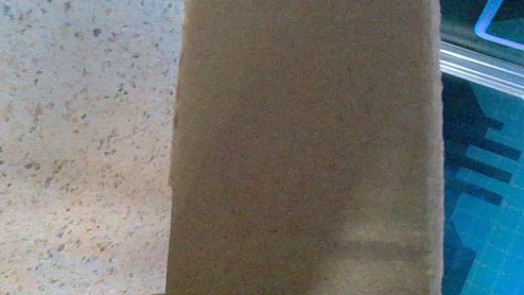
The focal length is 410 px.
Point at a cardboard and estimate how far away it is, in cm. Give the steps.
Position in the image: (306, 250)
Edges: (172, 164), (441, 176)
Span in the image = sqrt((441 - 172)**2 + (176 - 164)**2) = 269 px
True span ~ 4.9 cm
Distance from the camera = focal length * true span / span in the image = 410 * 4.9 / 269 = 7.5 cm
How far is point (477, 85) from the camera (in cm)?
75.0
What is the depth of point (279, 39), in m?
0.075
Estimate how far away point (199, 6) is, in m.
0.081
